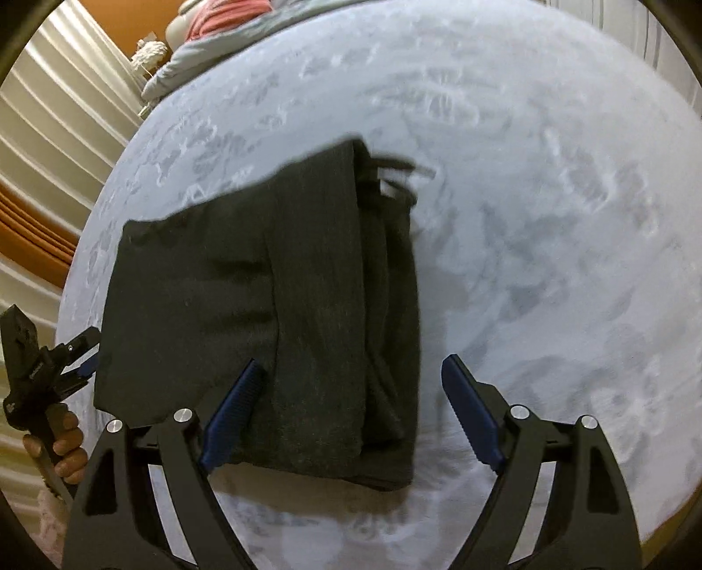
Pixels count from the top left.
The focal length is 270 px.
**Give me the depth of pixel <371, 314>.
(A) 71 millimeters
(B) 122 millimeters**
B

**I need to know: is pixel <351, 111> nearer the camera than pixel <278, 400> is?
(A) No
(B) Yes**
A

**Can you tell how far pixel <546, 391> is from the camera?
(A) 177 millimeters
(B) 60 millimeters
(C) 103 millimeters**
C

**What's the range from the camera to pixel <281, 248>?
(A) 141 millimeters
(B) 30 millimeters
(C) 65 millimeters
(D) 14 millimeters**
A

